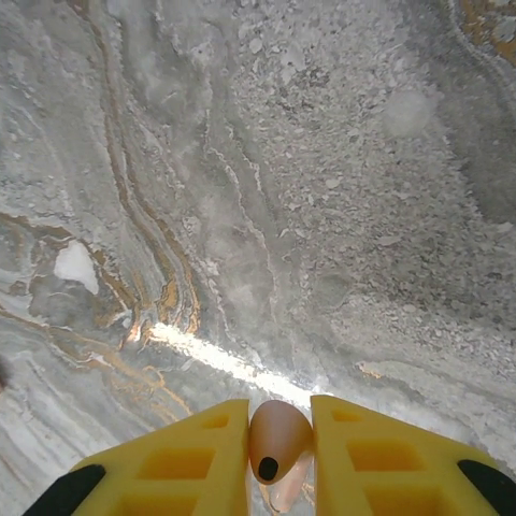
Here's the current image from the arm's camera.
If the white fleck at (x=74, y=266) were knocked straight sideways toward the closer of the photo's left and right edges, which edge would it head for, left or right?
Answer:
Left
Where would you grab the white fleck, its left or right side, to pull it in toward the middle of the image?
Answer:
Right
